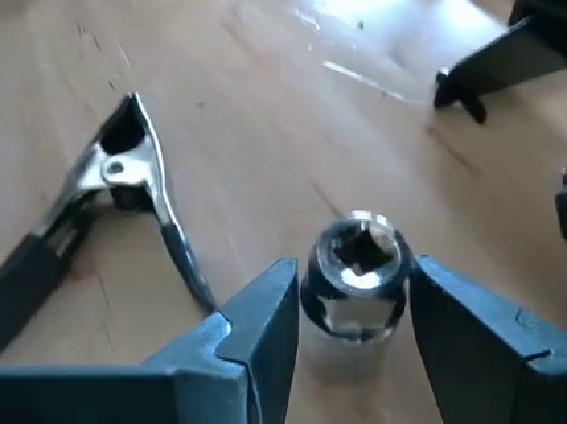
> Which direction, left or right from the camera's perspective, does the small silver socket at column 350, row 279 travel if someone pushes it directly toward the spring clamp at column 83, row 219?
Left.
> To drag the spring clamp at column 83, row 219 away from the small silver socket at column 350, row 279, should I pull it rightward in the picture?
No.
